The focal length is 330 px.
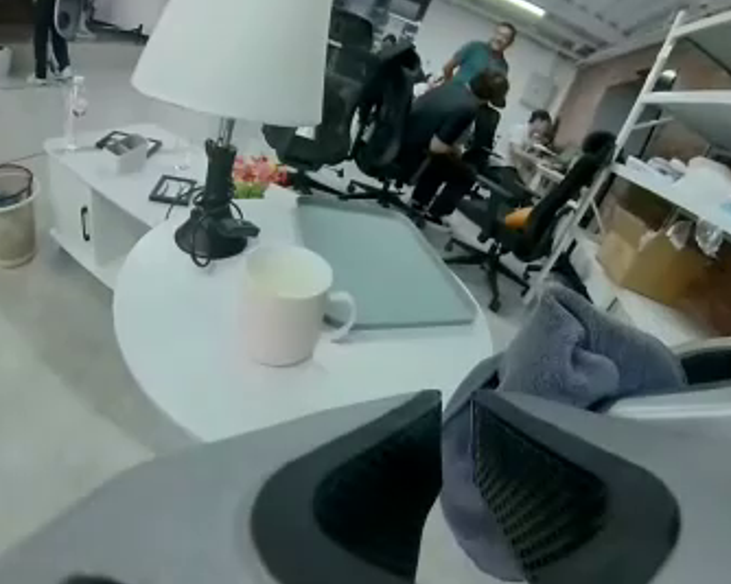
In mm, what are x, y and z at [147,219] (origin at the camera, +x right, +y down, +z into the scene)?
(-573, -164, 817)

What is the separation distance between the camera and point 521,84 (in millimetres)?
3961

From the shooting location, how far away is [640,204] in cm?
175.7

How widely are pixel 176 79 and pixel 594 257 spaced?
4.894 feet

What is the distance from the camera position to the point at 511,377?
0.360 ft

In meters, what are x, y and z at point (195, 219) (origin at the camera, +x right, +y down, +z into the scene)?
(-0.221, -0.085, 0.417)

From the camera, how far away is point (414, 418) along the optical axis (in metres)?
0.092

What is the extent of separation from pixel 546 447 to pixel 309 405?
0.265m

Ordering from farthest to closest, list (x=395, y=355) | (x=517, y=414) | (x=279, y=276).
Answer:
(x=395, y=355)
(x=279, y=276)
(x=517, y=414)

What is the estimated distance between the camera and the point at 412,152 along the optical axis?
185.6 centimetres

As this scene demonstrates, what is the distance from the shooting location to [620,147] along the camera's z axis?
128.2cm

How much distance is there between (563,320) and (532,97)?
541.5cm

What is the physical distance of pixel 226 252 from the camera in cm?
43.7

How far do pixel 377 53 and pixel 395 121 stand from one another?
0.414 m

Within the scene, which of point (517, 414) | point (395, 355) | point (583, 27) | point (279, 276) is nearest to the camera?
point (517, 414)

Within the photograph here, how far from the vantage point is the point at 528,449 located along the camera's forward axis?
2.96 inches

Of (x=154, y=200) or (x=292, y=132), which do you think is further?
(x=292, y=132)

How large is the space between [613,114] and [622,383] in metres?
2.871

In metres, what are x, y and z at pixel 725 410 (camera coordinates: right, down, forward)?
(0.108, 0.045, 0.065)

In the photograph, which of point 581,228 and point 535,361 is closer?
point 535,361

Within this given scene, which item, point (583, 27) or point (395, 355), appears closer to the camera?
point (395, 355)

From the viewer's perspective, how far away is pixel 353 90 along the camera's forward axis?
1.480 meters

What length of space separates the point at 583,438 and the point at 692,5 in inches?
143.97
